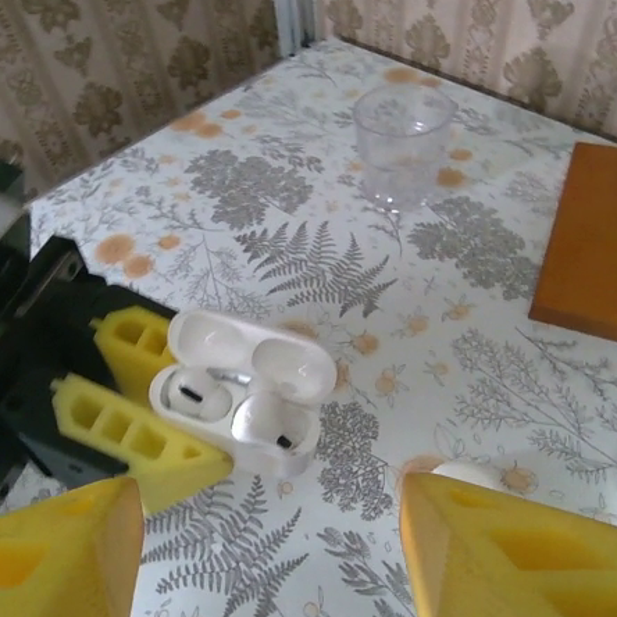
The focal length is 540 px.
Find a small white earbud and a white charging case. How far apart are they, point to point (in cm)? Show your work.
Small white earbud: at (195, 393), depth ≈ 17.6 cm
White charging case: at (284, 362), depth ≈ 18.1 cm
Difference in the image plane ≈ 3.1 cm
Depth difference = 18.1 − 17.6 = 0.5 cm
Distance = √(difference in the image plane² + depth difference²) = √(3.1² + 0.5²) = 3.1 cm
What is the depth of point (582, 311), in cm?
39.0
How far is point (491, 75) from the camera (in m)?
0.614
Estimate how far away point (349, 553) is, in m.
0.325
